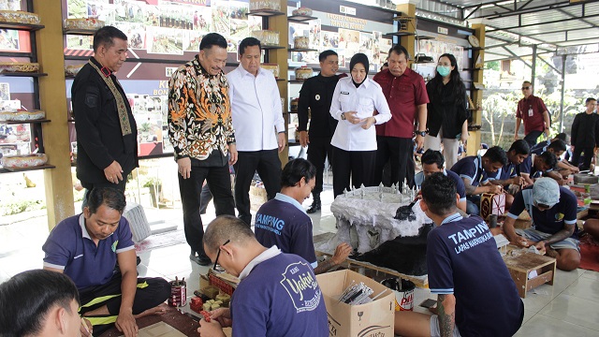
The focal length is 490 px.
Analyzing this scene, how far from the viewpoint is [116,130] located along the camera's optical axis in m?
3.37

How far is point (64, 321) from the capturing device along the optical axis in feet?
4.38

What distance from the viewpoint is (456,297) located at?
2381 mm

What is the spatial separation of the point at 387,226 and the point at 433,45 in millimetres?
6351

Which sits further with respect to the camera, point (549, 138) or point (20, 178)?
point (549, 138)

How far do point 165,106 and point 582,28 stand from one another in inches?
427

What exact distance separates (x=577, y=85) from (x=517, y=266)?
1218cm

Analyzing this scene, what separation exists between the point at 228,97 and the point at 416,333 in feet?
7.38

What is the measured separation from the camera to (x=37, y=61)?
419cm

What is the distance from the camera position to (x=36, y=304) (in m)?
1.30

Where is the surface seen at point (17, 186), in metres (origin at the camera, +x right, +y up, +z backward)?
(-3.01, -0.19, -5.21)

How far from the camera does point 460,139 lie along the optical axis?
5.73 m

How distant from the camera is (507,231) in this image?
3.94m

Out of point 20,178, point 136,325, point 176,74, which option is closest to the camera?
point 136,325

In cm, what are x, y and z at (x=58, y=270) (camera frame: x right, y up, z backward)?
(-121, -51, -245)

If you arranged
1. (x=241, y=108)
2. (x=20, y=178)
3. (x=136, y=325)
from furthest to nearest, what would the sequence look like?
(x=20, y=178)
(x=241, y=108)
(x=136, y=325)

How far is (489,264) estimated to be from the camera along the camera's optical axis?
229 cm

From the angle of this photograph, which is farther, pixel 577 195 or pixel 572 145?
pixel 572 145

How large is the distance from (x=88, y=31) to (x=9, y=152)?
1257 mm

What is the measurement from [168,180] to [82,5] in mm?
2237

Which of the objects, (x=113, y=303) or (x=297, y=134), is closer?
(x=113, y=303)

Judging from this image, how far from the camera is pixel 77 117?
3.22 m

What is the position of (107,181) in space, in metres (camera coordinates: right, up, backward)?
(-1.33, -0.09, -3.36)
